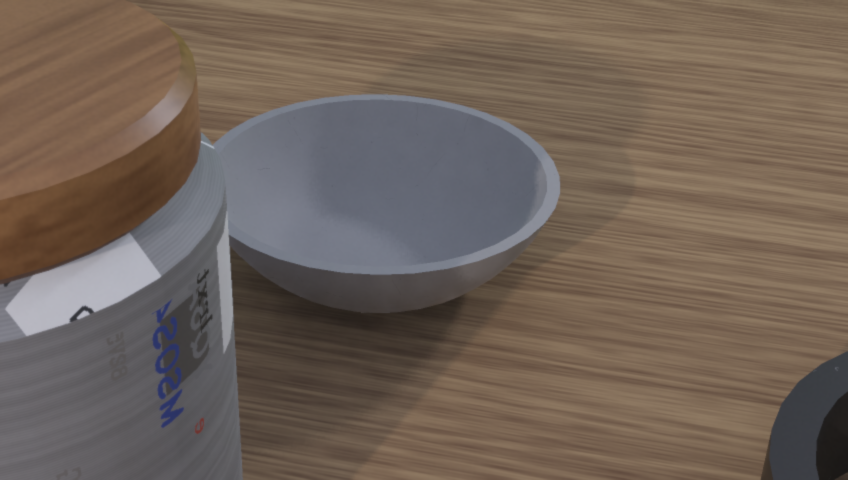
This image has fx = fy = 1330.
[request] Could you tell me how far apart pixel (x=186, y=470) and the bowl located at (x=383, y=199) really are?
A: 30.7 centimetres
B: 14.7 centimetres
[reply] B
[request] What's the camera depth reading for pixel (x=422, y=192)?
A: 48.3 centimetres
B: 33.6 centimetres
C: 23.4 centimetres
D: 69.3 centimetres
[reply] B
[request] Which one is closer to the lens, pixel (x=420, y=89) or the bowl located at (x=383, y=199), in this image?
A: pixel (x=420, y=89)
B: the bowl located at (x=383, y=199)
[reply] B
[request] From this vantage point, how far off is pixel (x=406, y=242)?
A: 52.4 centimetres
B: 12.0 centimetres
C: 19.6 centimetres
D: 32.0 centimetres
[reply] D
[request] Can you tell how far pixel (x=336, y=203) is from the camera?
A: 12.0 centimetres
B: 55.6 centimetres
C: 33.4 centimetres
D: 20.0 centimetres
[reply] C
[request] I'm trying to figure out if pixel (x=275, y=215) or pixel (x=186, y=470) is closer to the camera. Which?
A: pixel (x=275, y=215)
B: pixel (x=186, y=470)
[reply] B
